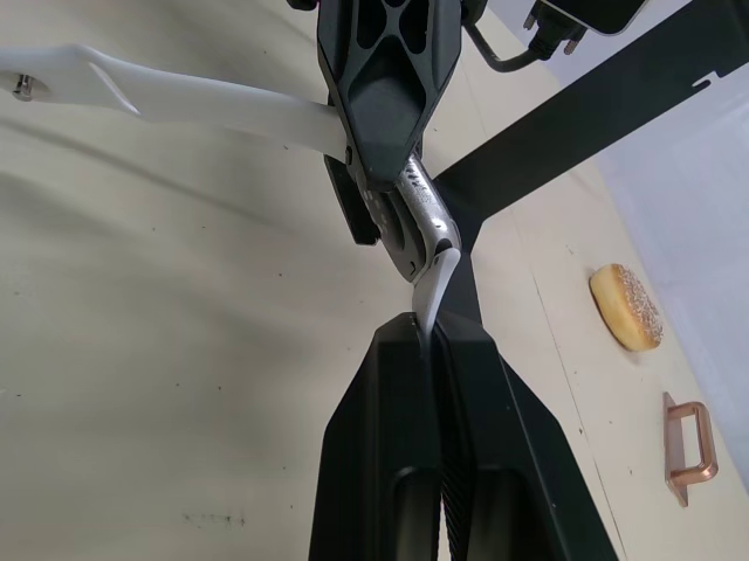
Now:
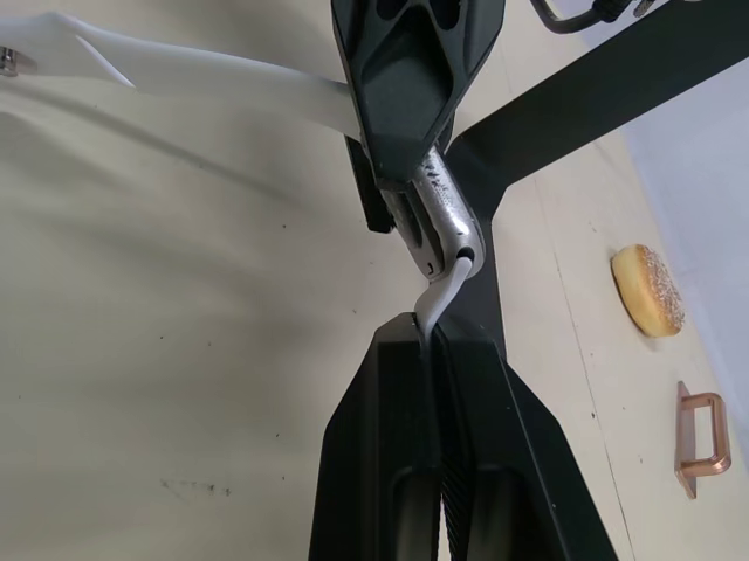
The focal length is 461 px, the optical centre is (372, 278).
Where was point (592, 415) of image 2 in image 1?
[580, 431]
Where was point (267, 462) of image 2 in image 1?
[276, 492]
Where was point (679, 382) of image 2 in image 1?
[664, 393]
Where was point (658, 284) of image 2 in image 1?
[635, 301]
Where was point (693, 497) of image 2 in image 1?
[685, 505]
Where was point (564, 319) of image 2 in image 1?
[547, 340]
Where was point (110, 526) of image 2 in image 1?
[139, 558]
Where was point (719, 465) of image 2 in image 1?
[706, 472]
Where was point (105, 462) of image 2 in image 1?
[132, 499]
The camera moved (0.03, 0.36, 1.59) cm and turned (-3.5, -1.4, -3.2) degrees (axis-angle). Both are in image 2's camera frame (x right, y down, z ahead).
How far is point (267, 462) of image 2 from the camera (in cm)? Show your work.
In image 1: (276, 492)
Lens distortion: small
With the camera's turn undone = (276, 492) rotated by (3.5, 1.4, 3.2) degrees = (279, 453)
Parallax in x = 279 - 267 = 12 px
Pixels from centre = 279 - 372 = -93 px
Depth = (focal length * move right - pixels from centre * move ahead) / parallax = (461 * 0.03 - (-93) * 1.59) / 12 = (13.83 - (-147.87)) / 12 = 161.7 / 12 = 13.5 cm
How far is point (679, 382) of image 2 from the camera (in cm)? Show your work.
In image 1: (664, 393)
Lens distortion: too large to triangulate
Estimated depth ≈ 45.0 cm
